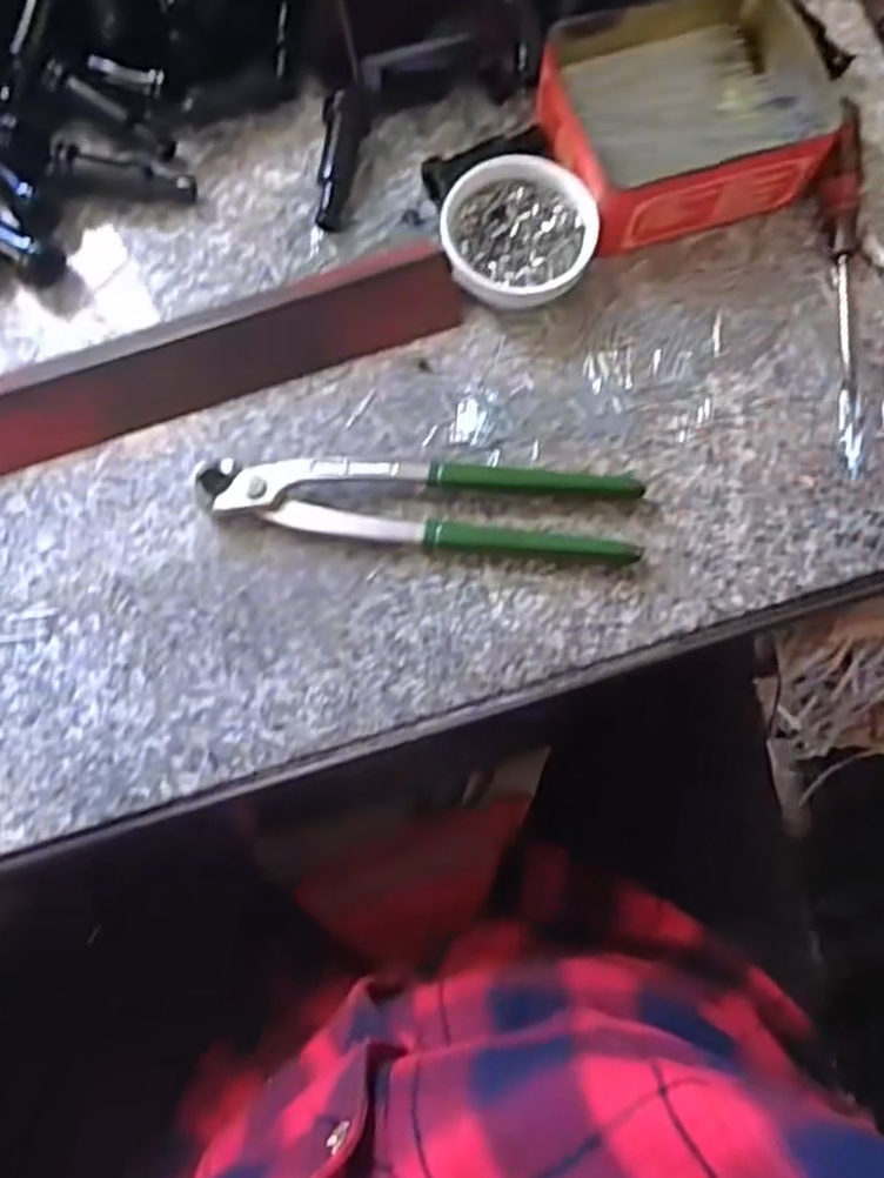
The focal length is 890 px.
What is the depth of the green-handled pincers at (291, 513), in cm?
40.4
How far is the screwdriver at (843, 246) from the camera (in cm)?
43.6
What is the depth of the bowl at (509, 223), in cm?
43.3
